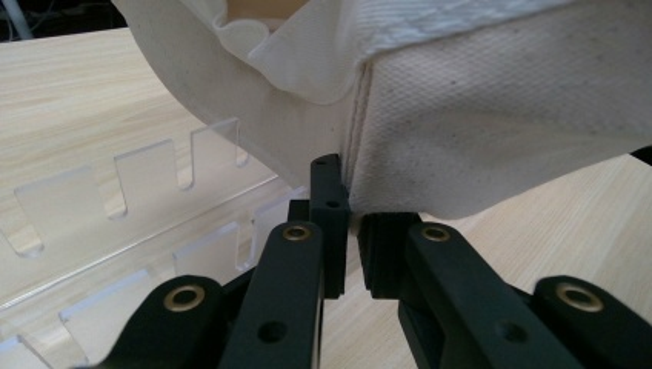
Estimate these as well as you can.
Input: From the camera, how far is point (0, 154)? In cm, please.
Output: About 23.1 centimeters from the camera.
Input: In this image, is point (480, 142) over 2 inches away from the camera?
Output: Yes.
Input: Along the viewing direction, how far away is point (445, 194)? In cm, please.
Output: The camera is 9.0 centimeters from point (445, 194).
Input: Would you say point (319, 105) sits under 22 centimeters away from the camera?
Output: Yes.
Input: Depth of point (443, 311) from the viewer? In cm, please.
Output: About 6.0 centimeters from the camera.
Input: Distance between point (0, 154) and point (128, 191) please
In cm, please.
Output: About 13.9 centimeters.
